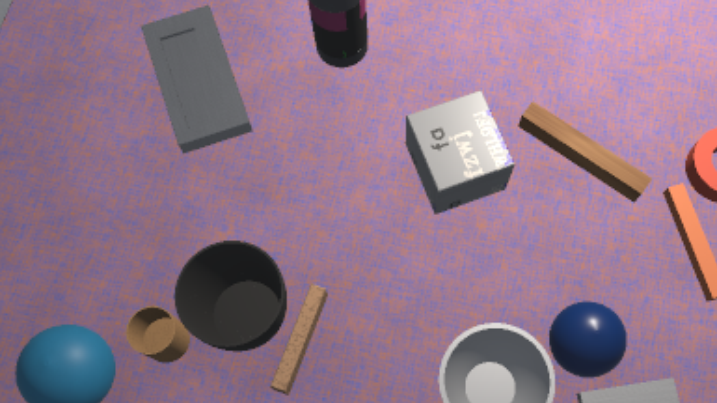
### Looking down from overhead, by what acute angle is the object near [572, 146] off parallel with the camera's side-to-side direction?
37 degrees

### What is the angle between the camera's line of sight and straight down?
21 degrees

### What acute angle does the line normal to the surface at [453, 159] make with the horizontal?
90 degrees

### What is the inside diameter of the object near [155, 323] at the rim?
3.4 centimetres

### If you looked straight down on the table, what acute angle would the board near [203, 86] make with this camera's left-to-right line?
71 degrees

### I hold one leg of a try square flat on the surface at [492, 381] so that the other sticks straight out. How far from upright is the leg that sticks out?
0 degrees

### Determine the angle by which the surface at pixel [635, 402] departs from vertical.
90 degrees

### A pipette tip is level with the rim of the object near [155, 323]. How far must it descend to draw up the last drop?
3.5 centimetres

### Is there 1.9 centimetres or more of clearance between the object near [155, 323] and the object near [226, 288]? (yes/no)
No

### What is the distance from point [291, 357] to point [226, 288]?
8.2 centimetres

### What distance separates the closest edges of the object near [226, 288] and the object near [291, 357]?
0.9 centimetres

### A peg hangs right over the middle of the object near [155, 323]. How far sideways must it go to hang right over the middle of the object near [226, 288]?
6.5 centimetres

